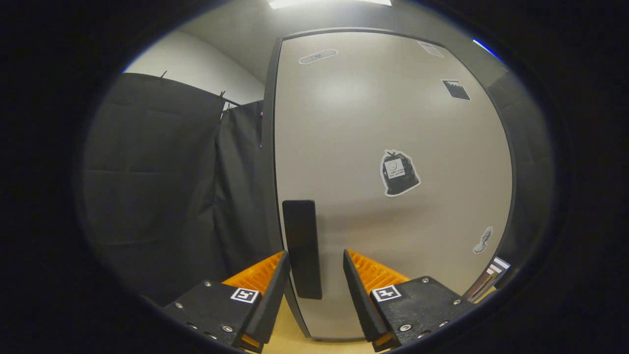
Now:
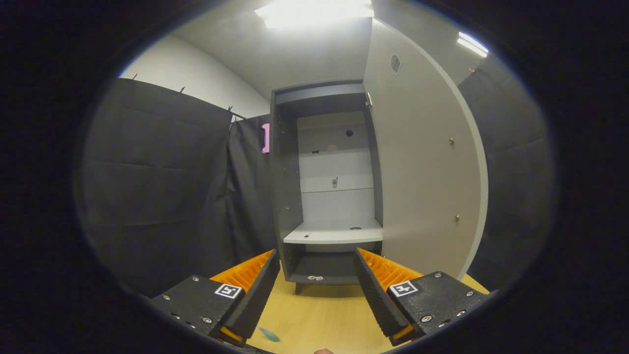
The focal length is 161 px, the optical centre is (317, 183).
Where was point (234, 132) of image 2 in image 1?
[226, 122]
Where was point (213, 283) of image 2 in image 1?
on the gripper
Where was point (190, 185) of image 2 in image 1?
[180, 184]
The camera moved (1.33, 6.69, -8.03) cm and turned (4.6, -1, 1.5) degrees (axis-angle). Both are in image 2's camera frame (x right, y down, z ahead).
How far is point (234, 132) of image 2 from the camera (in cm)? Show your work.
In image 1: (226, 122)
Lens distortion: too large to triangulate
Estimated depth ≈ 110.5 cm
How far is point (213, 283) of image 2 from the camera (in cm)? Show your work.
In image 1: it moves with the camera, so can't triangulate
Estimated depth ≈ 6.7 cm
